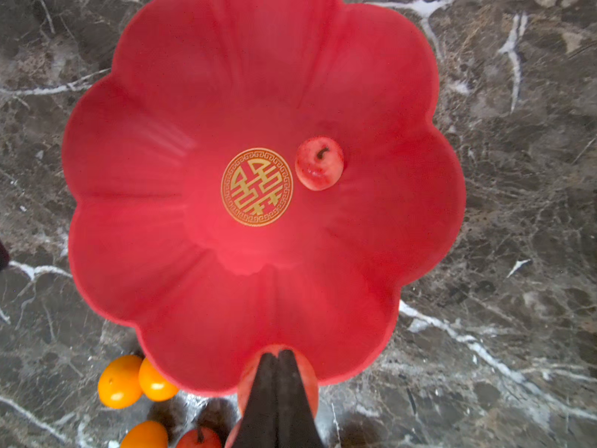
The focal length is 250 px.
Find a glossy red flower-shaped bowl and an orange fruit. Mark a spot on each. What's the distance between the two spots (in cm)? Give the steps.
Glossy red flower-shaped bowl: at (230, 260), depth ≈ 20.2 cm
Orange fruit: at (120, 391), depth ≈ 18.0 cm
Difference across the image ≈ 11.3 cm
Depth difference = 20.2 - 18.0 = 2.2 cm
Straight-line distance = √(difference across the image² + depth difference²) = √(11.3² + 2.2²) = 11.5 cm
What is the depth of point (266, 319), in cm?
16.9
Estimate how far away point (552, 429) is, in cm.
16.5
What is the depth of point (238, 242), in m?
0.202
